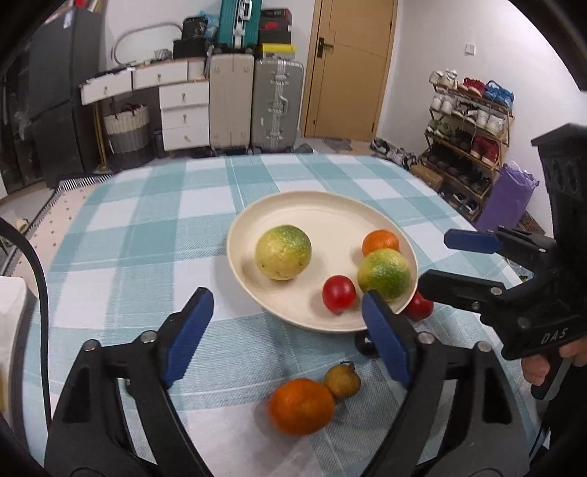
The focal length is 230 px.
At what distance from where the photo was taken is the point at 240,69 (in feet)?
4.568

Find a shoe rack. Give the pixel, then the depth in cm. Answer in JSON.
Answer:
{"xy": [466, 147], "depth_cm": 131.1}

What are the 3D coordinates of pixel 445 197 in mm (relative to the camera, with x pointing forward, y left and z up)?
(1586, -1360, 277)

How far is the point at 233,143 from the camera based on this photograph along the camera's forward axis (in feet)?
5.880

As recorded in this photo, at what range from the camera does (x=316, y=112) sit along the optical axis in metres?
2.330

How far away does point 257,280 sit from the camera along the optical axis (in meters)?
0.234

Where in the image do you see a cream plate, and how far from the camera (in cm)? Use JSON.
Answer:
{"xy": [323, 213], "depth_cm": 33.9}

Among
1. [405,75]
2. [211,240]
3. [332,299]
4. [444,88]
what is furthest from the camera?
[405,75]

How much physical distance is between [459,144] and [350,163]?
63.67 inches

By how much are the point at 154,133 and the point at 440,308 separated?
7.007 feet

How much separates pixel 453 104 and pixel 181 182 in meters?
2.064

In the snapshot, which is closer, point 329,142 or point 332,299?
point 332,299

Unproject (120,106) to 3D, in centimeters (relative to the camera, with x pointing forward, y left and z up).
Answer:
(139.4, 152.7, 112.3)

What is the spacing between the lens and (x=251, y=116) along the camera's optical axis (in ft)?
5.576

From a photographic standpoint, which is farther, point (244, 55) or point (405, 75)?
point (405, 75)

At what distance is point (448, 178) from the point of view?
61.03 inches

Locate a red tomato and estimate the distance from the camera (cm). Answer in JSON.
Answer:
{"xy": [338, 294], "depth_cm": 20.1}

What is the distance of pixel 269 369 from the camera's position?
0.167 metres

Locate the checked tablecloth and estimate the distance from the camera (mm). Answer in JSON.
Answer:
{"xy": [147, 206], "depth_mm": 326}

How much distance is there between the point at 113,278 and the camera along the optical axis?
20.8cm

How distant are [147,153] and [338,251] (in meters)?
1.955

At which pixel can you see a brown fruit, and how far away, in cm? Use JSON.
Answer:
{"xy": [342, 380], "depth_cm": 13.9}
